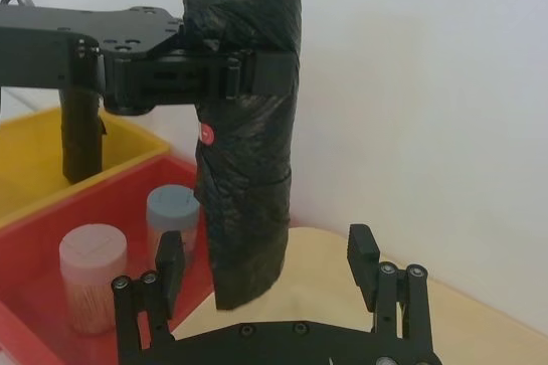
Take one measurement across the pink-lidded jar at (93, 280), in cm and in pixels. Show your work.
Real size ≈ 9.0 cm
Endpoints: (93, 224), (93, 334)
Size in the image = 334 - 224 = 110 px
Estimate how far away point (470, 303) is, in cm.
32.2
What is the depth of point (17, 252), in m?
0.33
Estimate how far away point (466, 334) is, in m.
0.33
